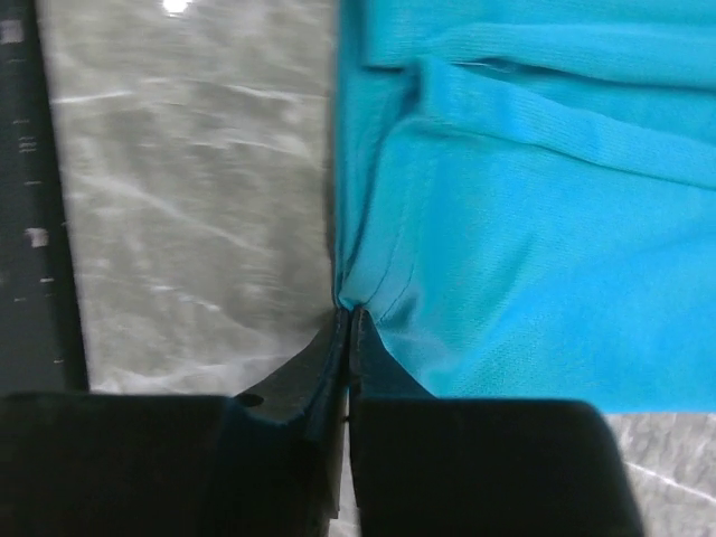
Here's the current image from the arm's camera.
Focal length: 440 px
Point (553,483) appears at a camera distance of 30 millimeters.
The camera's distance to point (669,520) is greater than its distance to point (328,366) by 137 millimeters.
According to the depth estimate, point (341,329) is 125 millimeters from the camera.
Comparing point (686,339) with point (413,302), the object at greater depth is point (686,339).
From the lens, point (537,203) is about 145 millimeters away.
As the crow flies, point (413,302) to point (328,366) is 62 millimeters.
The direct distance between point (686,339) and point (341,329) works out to 149 millimeters.
